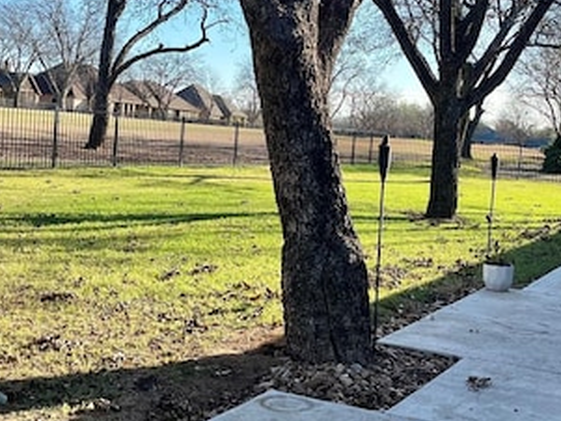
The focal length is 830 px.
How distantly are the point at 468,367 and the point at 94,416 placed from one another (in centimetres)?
242

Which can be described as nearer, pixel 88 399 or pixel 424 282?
pixel 88 399

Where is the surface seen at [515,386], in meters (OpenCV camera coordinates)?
(1.42, 1.06, 4.97)

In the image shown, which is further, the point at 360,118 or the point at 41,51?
the point at 360,118

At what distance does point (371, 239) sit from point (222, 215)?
9.55 feet

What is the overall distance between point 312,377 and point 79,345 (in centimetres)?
158

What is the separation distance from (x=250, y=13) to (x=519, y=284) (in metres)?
4.81

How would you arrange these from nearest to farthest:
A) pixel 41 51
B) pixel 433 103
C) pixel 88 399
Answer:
pixel 88 399, pixel 433 103, pixel 41 51

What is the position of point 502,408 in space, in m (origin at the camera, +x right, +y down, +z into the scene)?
(1.22, 1.09, 4.54)

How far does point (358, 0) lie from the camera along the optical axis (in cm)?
535

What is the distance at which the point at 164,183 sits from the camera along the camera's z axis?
59.7 feet

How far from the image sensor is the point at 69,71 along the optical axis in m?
55.5

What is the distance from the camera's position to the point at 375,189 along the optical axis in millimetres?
19979

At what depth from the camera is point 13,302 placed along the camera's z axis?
641 centimetres

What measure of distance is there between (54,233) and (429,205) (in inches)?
274

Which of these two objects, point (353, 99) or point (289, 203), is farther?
point (353, 99)

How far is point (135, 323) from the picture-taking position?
19.9 ft

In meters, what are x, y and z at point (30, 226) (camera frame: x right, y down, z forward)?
(-3.09, 0.20, 10.37)

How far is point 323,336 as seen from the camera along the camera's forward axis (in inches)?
200

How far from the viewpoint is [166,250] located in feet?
30.4

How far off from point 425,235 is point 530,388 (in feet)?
23.7

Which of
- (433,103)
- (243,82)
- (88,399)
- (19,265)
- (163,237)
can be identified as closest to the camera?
(88,399)

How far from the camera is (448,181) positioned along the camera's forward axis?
14.1m
